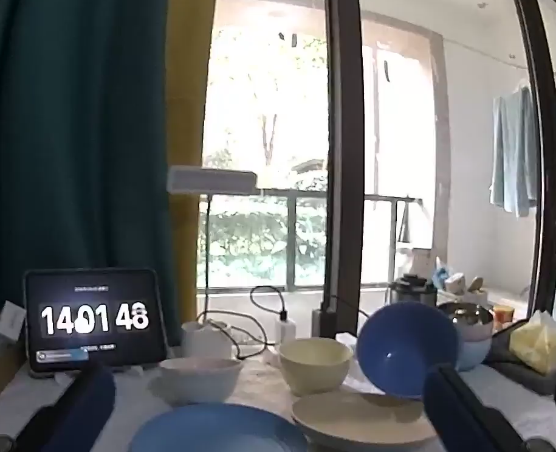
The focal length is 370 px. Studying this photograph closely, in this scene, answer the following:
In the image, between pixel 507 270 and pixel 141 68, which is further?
pixel 507 270

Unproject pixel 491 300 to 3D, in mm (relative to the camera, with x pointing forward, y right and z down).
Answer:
(2173, 1444, 468)

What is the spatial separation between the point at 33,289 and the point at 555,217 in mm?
1501

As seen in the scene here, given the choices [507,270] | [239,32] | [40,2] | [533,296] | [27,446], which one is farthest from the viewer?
[507,270]

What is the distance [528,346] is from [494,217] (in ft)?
8.024

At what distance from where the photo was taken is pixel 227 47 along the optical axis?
2.157m

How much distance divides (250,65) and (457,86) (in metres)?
1.553

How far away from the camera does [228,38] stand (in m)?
2.152

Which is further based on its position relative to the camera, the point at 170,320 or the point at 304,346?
the point at 170,320

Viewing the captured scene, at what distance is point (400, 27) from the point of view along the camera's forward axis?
2363 mm

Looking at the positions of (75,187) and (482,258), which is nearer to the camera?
(75,187)

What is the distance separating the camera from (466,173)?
8.288 ft

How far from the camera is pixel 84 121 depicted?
0.598 meters

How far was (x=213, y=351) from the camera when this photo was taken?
0.622 m

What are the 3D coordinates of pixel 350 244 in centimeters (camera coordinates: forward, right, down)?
(85.6, 17.0, 4.2)

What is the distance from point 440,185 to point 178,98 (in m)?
2.301

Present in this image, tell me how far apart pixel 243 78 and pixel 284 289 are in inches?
54.16

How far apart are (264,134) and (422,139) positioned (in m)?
1.135

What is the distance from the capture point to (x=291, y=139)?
2303 mm

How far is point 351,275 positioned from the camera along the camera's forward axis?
861mm

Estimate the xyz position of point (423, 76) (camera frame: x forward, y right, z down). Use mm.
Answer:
(2448, 1070, -1119)

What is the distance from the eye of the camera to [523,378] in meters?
0.499

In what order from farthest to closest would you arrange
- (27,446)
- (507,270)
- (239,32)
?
(507,270)
(239,32)
(27,446)
